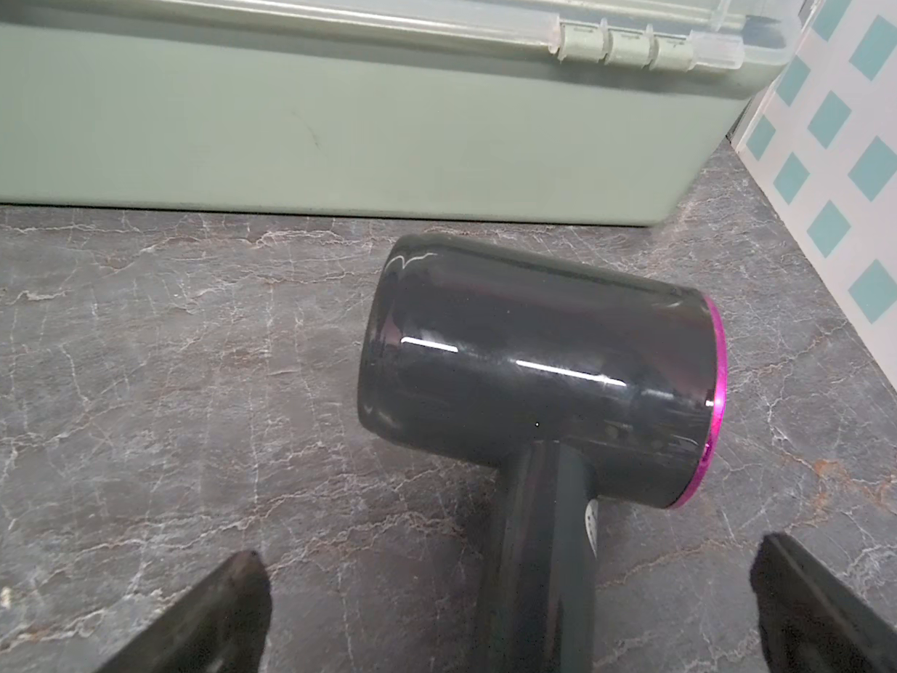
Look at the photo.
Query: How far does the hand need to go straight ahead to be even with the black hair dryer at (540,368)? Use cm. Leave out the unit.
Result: 3.6
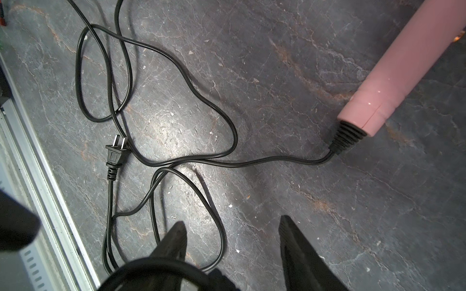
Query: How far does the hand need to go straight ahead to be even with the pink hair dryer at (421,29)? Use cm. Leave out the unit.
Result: 9.3
